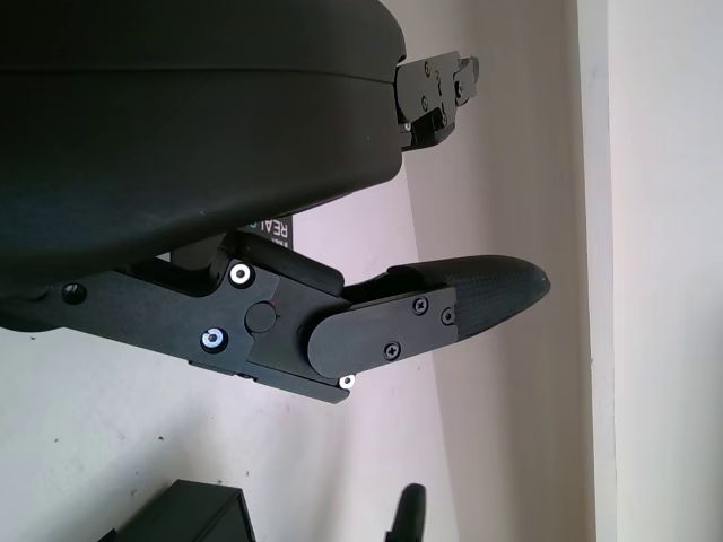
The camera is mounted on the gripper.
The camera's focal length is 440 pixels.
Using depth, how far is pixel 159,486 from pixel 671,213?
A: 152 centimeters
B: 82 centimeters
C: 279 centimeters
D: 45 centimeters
D
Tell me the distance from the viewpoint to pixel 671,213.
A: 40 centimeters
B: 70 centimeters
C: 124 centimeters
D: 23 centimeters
A
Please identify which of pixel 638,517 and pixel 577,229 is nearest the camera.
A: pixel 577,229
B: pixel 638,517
A
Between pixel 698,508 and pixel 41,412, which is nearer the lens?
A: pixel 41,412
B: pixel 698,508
A
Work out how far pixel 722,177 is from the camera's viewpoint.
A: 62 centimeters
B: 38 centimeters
B
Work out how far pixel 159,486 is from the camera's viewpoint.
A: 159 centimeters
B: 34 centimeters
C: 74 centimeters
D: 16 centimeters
D
